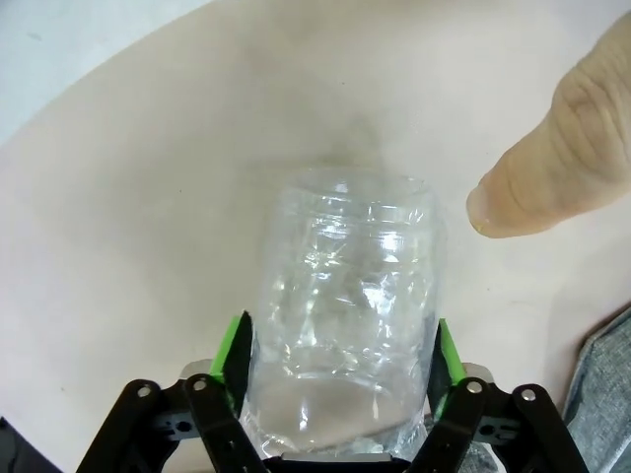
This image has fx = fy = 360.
> Say whether the surface at (268,213) sits closer to the lens than the surface at (314,55) does. (yes/no)
no
> What's the depth to the surface at (279,460)?
Looks like 0.075 m.
> Give me the direct distance from the surface at (94,187) to the surface at (364,109).
Looks like 0.121 m.
> Estimate the true distance between the surface at (314,55) and the surface at (416,21).
My estimate is 0.044 m.
